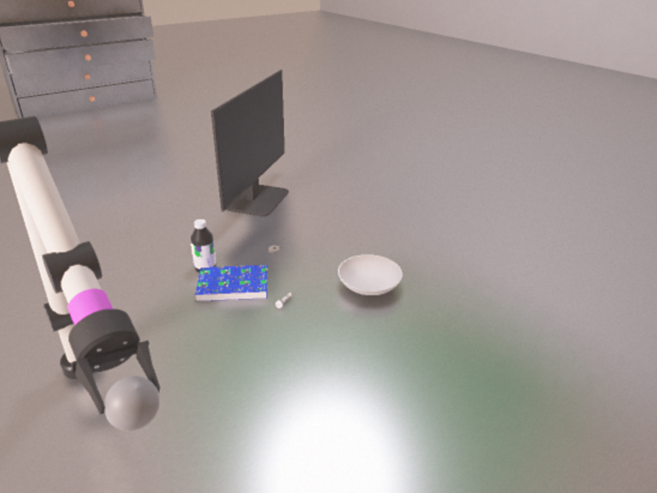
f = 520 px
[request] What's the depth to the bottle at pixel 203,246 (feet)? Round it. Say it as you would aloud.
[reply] five feet
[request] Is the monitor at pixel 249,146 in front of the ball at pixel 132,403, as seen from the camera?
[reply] no
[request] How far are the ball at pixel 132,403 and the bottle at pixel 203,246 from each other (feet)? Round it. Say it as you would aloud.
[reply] three feet
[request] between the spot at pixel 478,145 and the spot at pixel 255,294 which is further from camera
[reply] the spot at pixel 478,145
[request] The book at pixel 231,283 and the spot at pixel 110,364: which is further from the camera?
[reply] the book at pixel 231,283
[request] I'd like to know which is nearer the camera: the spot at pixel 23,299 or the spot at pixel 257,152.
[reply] the spot at pixel 23,299
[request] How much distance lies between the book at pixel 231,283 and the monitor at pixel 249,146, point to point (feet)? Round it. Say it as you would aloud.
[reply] two feet
